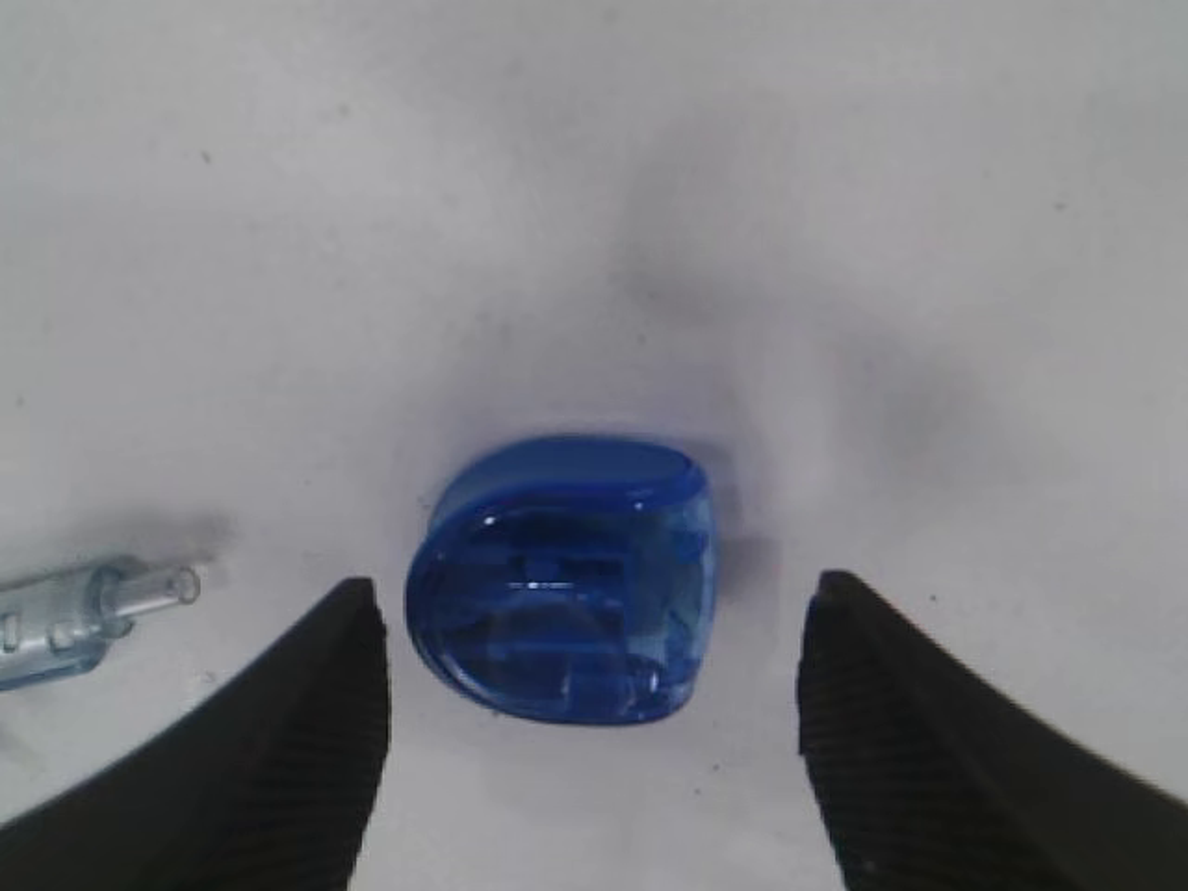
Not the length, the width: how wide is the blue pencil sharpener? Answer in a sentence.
It's about 4.1 cm across.
